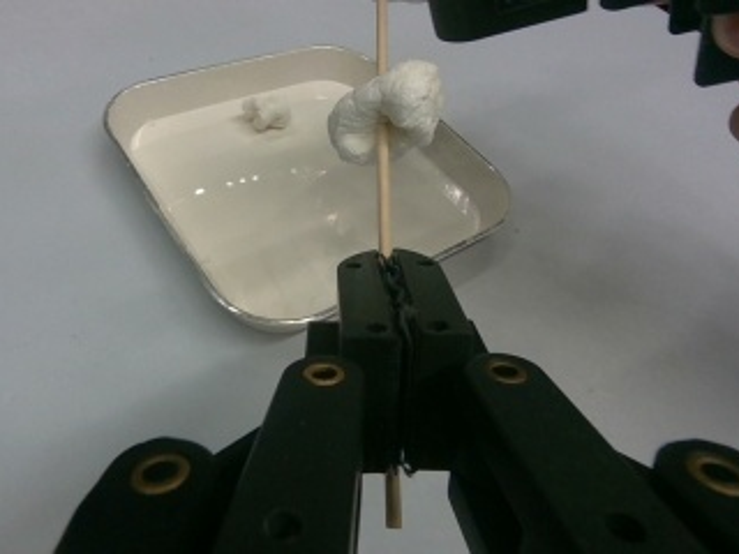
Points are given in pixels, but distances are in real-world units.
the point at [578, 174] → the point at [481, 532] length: 10.4 inches
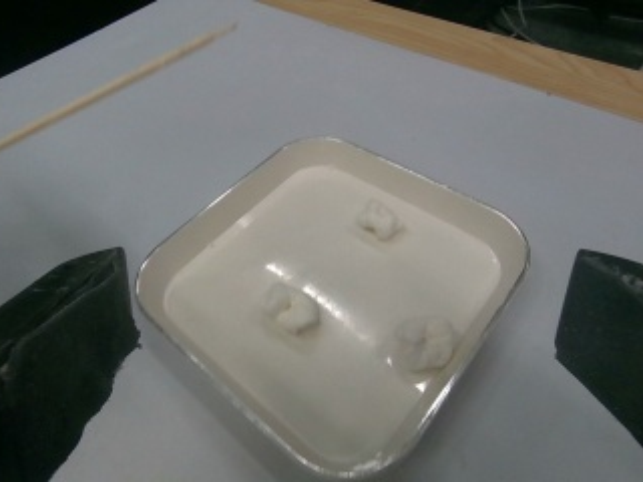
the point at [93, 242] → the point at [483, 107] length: 10.6 inches
